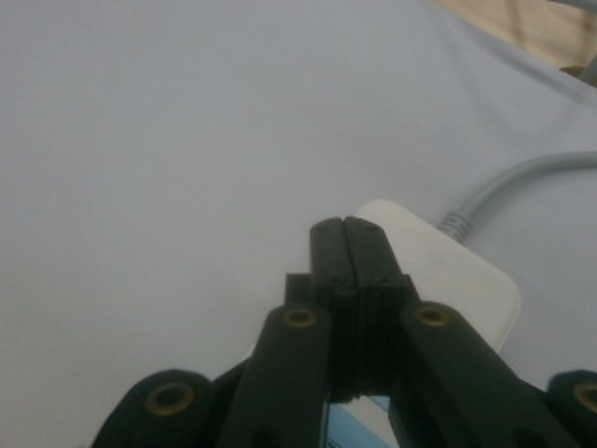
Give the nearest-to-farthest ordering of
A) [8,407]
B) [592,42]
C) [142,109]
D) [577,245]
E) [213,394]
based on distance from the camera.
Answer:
[213,394], [8,407], [577,245], [142,109], [592,42]

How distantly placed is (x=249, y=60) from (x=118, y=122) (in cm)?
7.8

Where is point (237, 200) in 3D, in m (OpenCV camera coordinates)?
(-0.029, -0.011, 0.195)

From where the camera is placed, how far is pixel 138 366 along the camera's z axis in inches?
6.54

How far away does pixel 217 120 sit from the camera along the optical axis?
21.3cm

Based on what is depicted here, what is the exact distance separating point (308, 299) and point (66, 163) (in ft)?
0.56

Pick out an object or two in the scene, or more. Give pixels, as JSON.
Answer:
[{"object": "cable", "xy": [549, 163]}]

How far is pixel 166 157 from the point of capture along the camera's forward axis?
0.20 meters

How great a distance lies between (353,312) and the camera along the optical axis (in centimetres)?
8.1

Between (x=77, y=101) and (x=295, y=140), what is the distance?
4.69 inches

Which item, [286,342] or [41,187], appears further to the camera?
[41,187]

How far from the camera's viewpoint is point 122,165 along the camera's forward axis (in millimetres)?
203

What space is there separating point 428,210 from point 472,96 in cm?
7.7

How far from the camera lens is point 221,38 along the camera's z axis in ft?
0.77

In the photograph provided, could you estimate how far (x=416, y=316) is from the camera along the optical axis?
0.07 metres

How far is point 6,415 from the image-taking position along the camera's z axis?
0.521 ft

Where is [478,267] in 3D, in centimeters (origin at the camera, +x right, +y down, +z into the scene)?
(6.8, 1.7, 15.1)

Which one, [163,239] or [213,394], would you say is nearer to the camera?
[213,394]
